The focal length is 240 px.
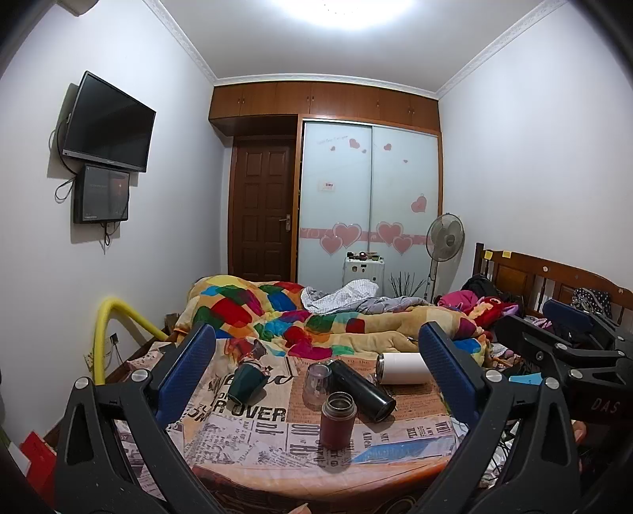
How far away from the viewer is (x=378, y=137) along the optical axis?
7.552 ft

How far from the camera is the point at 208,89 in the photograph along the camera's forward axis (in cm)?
202.8

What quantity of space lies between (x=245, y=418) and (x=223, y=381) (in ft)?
0.578

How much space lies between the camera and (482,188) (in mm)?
1634

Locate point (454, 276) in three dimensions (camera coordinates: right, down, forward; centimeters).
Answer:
(134.3, 21.4, 211.8)

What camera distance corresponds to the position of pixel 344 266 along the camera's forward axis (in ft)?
7.237

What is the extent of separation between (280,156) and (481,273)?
103.16 inches

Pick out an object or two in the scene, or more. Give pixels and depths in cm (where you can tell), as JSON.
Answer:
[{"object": "black flask", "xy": [362, 390], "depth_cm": 46.7}, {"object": "wooden headboard", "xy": [554, 277]}, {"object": "white tumbler", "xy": [404, 369], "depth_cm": 52.0}, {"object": "red-brown flask", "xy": [337, 419], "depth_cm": 33.3}, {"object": "clear cup", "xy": [317, 386]}, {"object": "yellow tube", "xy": [100, 333]}]

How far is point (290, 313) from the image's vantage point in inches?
45.54

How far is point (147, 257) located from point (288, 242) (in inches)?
72.11

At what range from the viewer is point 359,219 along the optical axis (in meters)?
2.434

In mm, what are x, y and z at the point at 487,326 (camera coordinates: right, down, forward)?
(888, 377, 1007)

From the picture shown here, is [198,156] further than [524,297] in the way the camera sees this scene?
Yes

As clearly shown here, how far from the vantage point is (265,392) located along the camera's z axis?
0.522 metres

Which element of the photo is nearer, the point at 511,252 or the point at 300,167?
the point at 511,252

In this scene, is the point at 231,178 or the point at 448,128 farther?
the point at 231,178

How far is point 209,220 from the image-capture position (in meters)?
2.669

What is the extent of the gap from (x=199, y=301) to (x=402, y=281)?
206.3 cm
